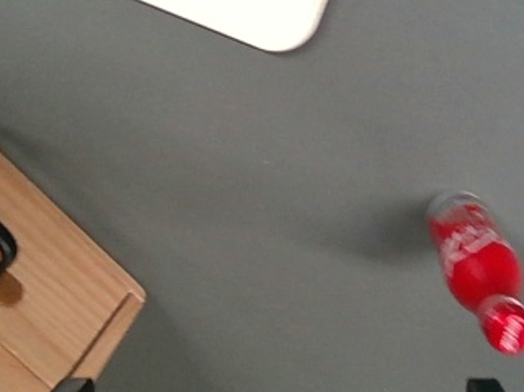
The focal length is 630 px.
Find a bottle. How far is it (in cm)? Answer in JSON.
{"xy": [480, 270], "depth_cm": 41.7}
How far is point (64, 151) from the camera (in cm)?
54.8
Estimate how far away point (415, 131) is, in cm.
52.7
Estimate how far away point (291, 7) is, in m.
0.500
